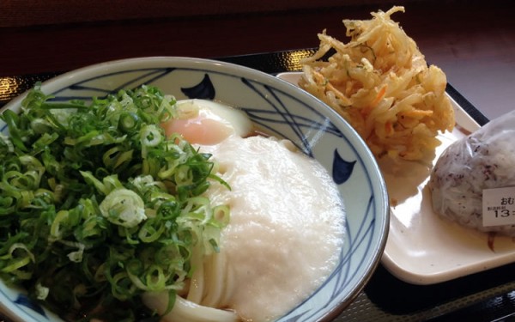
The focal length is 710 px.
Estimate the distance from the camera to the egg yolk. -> Approx. 38.3 cm.
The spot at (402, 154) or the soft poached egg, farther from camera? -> The spot at (402, 154).
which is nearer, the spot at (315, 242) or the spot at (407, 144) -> The spot at (315, 242).
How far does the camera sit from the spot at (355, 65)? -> Approx. 46.4 cm.
